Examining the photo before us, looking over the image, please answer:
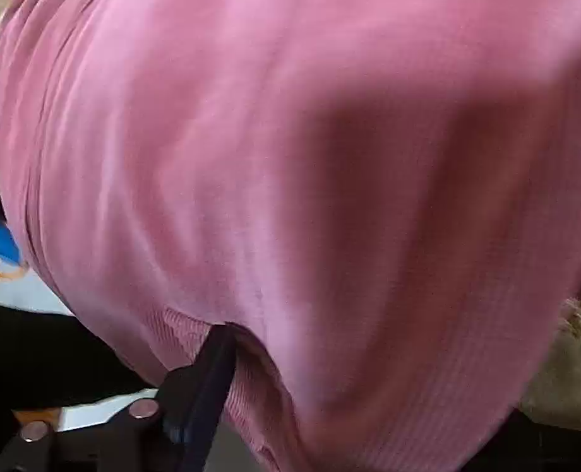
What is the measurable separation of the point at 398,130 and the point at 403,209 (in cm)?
1.3

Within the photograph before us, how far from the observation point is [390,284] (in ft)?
0.212

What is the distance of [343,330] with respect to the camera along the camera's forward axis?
0.070m

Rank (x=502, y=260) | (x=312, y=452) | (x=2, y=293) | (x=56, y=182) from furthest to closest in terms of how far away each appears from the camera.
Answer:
(x=2, y=293) → (x=56, y=182) → (x=312, y=452) → (x=502, y=260)

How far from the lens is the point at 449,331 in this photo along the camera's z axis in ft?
0.198

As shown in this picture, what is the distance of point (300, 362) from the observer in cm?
7.6

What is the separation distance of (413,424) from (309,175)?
51 millimetres

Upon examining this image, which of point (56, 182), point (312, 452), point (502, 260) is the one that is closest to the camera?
point (502, 260)

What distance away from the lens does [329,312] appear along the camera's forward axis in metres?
0.070

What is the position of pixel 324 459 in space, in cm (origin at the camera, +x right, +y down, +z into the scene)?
(0.7, 5.1, 7.8)

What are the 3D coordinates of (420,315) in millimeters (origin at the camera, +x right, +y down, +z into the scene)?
(22, 14, 63)

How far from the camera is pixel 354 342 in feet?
0.227

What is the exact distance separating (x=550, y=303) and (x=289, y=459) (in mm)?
71

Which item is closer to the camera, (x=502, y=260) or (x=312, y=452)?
(x=502, y=260)

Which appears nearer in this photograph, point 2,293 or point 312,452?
point 312,452

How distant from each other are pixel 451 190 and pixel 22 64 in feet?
0.855

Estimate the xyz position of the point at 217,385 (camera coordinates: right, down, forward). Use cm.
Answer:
(-1.8, 3.7, 9.0)

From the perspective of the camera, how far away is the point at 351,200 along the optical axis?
6.6 centimetres

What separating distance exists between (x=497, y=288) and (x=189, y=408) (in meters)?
0.068

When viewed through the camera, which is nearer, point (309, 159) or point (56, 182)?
point (309, 159)

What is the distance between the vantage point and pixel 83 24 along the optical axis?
0.140 metres

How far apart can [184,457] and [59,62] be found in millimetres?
176

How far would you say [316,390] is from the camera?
76 mm
